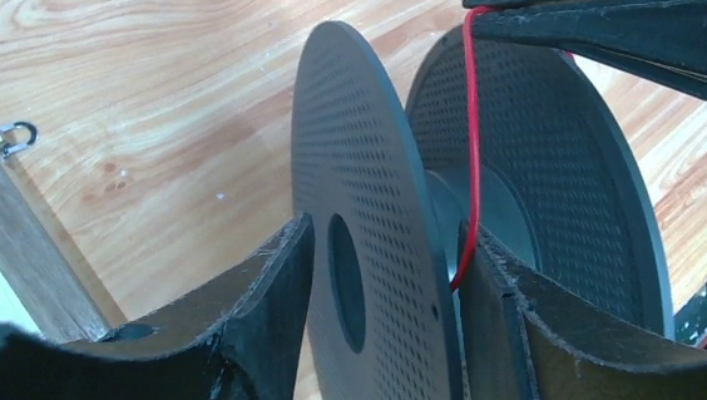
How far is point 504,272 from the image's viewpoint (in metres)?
0.104

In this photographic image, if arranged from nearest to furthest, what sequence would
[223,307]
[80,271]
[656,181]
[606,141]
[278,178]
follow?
1. [223,307]
2. [606,141]
3. [80,271]
4. [278,178]
5. [656,181]

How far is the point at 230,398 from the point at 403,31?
0.310 m

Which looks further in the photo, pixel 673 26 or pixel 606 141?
pixel 606 141

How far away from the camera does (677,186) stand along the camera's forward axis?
1.276ft

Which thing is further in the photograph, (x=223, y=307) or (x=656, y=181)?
(x=656, y=181)

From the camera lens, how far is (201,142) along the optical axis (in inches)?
12.13

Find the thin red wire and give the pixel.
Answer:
[470, 138]

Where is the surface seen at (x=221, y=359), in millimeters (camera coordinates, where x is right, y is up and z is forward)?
(-16, -20, 70)

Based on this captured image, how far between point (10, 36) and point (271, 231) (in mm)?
171

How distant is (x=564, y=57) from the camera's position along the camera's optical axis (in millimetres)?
168

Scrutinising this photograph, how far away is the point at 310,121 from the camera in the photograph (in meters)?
0.199

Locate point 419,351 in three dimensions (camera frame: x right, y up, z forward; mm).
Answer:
(16, -37, 135)

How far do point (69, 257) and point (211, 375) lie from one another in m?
0.251

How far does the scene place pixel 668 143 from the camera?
392 mm

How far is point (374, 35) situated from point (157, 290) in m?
0.197

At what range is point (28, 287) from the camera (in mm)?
257

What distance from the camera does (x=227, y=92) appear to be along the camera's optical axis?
315mm
